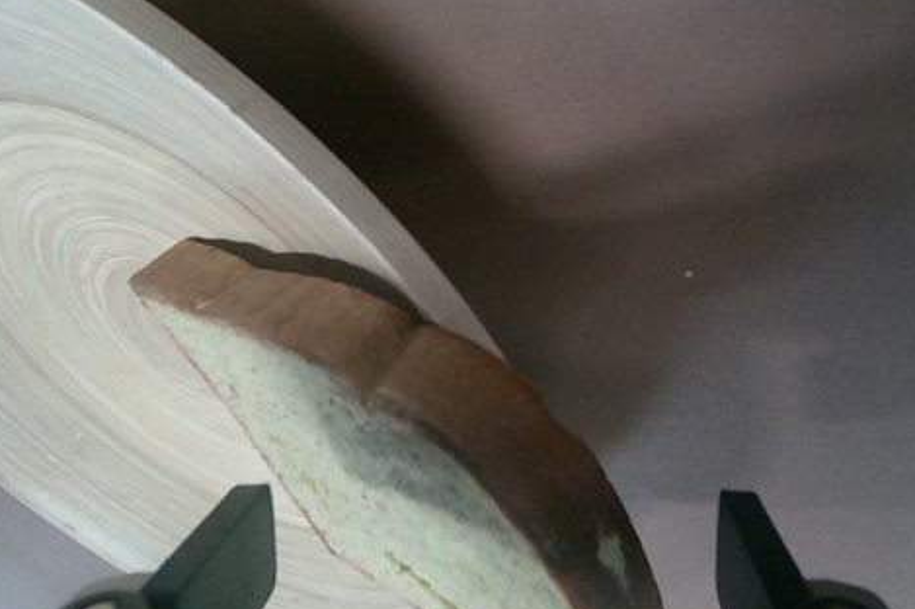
What's the left-right and up-down distance between where the gripper is pointing and the bread?
Answer: 0.5 inches left / 0.9 inches up.
